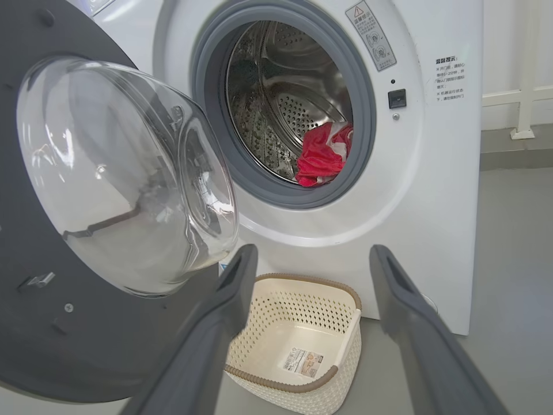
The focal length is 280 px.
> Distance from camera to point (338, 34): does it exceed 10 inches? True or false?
True
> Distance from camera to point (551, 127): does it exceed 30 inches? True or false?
True
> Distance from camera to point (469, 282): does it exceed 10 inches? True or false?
True
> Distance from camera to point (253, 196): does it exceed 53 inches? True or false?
False
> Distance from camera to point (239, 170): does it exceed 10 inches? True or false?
True
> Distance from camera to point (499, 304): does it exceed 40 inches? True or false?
False
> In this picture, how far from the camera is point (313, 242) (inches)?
20.9 inches from the camera.
